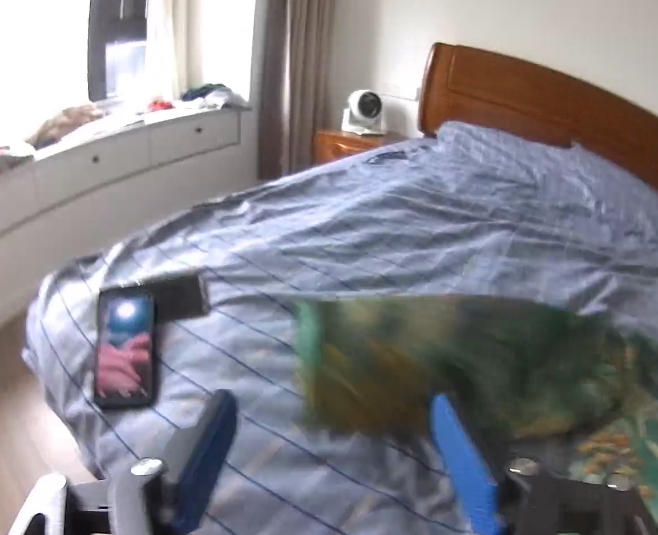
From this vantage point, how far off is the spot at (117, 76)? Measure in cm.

183.0 centimeters

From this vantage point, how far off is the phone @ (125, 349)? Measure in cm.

35.3 centimeters

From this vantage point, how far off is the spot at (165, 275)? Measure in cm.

46.7 centimeters

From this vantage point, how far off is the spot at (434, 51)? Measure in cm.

160.2 centimeters

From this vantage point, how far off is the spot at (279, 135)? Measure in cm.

205.1 centimeters

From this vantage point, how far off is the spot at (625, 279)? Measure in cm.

66.6 centimeters

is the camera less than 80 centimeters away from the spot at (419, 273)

yes

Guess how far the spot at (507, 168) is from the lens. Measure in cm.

129.9 centimeters

